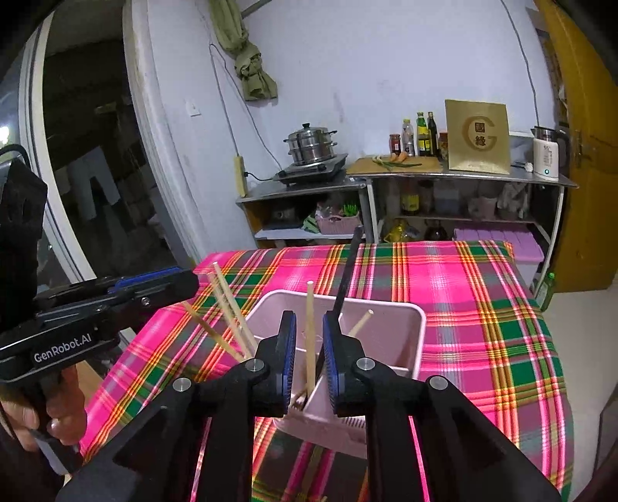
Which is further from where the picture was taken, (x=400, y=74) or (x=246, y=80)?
(x=246, y=80)

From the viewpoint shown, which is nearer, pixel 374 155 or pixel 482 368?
pixel 482 368

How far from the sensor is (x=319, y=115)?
1308mm

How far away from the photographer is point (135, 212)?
240.8 cm

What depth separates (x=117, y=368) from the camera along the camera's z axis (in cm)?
34.4

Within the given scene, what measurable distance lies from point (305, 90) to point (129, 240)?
2668mm

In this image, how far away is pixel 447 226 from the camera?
49.69 inches

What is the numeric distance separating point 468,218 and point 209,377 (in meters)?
1.407

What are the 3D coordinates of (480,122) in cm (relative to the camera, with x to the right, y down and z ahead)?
(68.5, -54.1, 63.6)

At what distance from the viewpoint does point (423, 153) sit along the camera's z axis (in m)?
1.151

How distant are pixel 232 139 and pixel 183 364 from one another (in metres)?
1.248

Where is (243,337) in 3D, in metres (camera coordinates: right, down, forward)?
(-0.057, 0.070, 0.199)

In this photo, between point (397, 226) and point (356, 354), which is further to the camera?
point (397, 226)

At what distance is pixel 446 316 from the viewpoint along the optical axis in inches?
12.02

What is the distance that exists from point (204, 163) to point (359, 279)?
3.418ft

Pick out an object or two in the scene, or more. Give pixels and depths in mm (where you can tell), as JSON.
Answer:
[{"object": "pink divided utensil holder", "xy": [390, 313], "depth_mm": 182}, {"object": "black chopstick", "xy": [346, 278]}]

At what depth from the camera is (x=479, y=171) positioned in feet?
2.524

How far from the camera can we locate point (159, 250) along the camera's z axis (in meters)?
2.639
